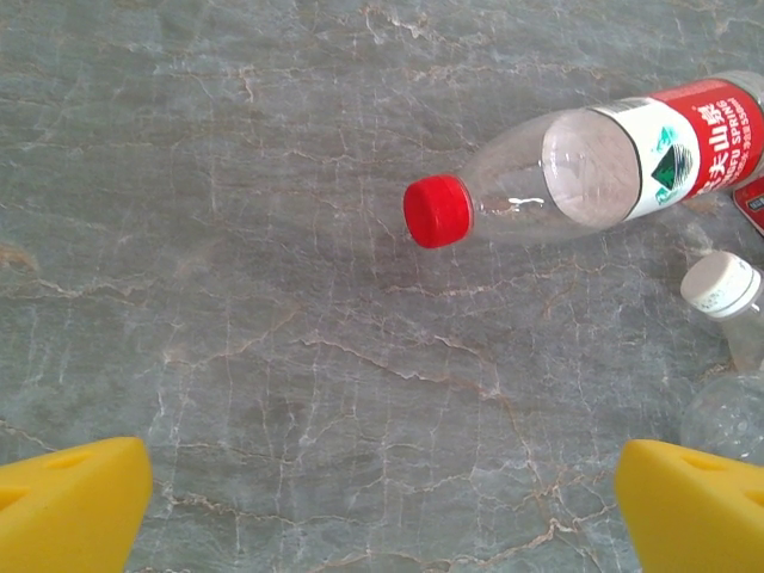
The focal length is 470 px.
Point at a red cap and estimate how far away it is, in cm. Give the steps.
Pixel: (436, 202)
Endpoints: (427, 178), (449, 244)
Size in the image = √((449 − 427)² + (244 − 178)²) = 70 px
Real size ≈ 3.0 cm
Distance = focal length × real size ÷ size in the image = 470 × 3.0 ÷ 70 = 20.1 cm
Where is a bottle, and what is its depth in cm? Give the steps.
Pixel: (568, 173)
Endpoints: (575, 110), (604, 228)
Size in the image = √((604 − 575)² + (228 − 110)²) = 122 px
Real size ≈ 5.9 cm
Distance = focal length × real size ÷ size in the image = 470 × 5.9 ÷ 122 = 22.7 cm
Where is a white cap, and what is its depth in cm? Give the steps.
Pixel: (720, 285)
Endpoints: (703, 311), (739, 257)
Size in the image = √((739 − 703)² + (311 − 257)²) = 65 px
Real size ≈ 3.1 cm
Distance = focal length × real size ÷ size in the image = 470 × 3.1 ÷ 65 = 22.4 cm
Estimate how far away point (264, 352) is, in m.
0.213
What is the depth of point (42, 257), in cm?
20.3
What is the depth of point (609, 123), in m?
0.218
